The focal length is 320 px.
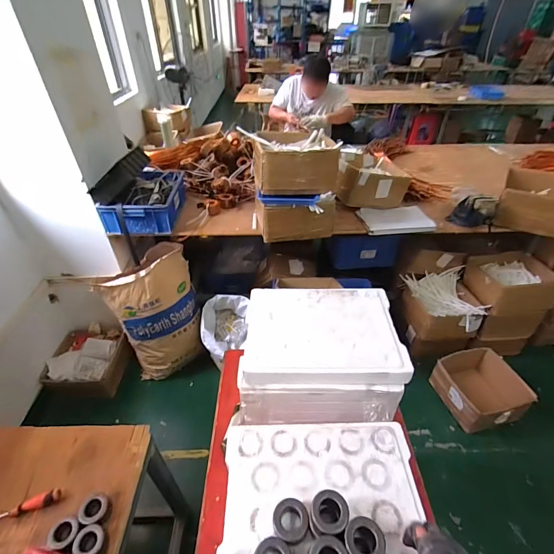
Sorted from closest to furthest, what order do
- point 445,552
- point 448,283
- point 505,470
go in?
1. point 445,552
2. point 505,470
3. point 448,283

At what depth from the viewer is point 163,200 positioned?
53.40 inches

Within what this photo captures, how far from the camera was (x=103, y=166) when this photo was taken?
1.422 meters

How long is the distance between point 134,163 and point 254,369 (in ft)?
3.601

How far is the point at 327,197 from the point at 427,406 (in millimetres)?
1156

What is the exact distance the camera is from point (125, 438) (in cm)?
86.9

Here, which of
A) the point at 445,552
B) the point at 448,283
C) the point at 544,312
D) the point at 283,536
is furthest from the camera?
the point at 448,283

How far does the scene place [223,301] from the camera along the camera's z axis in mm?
1717

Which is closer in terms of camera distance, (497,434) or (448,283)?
(497,434)

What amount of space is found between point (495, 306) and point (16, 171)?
2276mm

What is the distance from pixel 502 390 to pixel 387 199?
3.527 ft

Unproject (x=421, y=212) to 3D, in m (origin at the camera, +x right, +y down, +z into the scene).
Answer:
(0.710, -0.318, 1.579)

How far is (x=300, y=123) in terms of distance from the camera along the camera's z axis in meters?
2.287

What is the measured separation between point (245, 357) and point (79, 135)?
1.141 meters

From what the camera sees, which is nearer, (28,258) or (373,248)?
(28,258)

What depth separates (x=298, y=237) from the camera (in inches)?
54.95

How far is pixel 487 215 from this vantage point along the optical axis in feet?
4.479

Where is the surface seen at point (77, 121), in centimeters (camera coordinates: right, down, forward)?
(-77.6, -60.2, 125.0)

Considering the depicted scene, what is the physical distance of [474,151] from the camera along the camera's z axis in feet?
6.896

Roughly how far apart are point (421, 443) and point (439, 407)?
222 mm

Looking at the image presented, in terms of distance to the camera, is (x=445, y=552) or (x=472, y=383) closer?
(x=445, y=552)

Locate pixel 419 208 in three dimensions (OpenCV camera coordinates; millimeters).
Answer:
(721, -347, 1627)

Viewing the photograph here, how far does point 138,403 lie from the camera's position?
1.659 m
